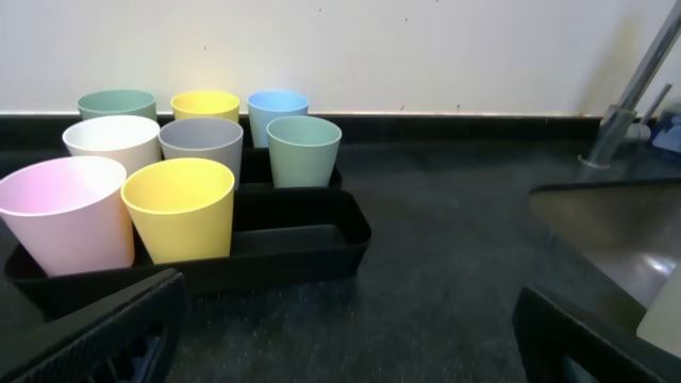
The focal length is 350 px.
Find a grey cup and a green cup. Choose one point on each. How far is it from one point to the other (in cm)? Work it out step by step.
Grey cup: at (204, 137), depth: about 35.3 cm
Green cup: at (299, 173), depth: about 34.8 cm
Offset in the image plane: about 10.5 cm
Depth offset = 35.3 - 34.8 = 0.5 cm
Total distance = sqrt(offset in the image plane^2 + depth offset^2) = sqrt(10.5^2 + 0.5^2) = 10.5 cm
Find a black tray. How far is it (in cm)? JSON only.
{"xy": [301, 235], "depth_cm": 34.9}
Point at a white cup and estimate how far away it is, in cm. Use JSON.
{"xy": [117, 137], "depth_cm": 32.9}
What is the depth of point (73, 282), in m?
0.231
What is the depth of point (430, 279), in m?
0.321
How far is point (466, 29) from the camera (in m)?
0.511
